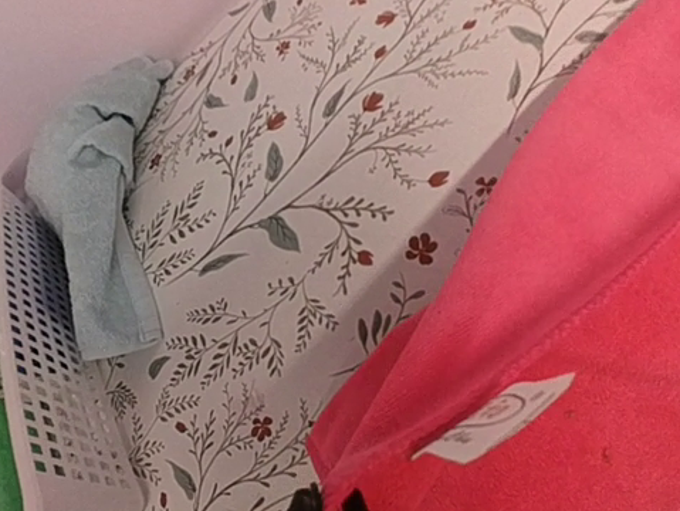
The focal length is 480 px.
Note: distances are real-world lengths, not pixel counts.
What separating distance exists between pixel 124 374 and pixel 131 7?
327 mm

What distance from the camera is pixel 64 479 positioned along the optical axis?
0.686 feet

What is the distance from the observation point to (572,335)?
0.183 meters

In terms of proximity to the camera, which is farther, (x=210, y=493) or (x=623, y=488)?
(x=210, y=493)

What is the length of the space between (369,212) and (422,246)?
3.8 cm

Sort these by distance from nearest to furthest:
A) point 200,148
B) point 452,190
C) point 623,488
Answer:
point 623,488 < point 452,190 < point 200,148

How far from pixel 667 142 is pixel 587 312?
0.307 ft

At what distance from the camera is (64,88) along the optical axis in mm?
395

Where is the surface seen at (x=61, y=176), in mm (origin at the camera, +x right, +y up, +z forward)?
(-212, 61, 326)

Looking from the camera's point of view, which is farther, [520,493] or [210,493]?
[210,493]

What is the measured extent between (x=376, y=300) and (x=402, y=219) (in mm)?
44

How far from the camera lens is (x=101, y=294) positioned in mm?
307

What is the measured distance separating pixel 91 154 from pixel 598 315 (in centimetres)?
34.8

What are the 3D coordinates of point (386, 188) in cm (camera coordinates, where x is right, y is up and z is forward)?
(2.6, 3.7, 26.2)

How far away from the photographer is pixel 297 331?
0.851 feet

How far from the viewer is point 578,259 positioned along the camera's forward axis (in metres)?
0.189

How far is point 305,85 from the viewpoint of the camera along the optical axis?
32.3cm

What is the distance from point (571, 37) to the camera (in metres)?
0.235

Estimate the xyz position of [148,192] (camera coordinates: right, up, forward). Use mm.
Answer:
(-158, 52, 376)

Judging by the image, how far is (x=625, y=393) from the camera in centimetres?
16.8

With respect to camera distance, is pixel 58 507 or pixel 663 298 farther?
pixel 58 507

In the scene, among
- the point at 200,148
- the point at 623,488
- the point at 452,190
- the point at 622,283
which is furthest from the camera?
the point at 200,148
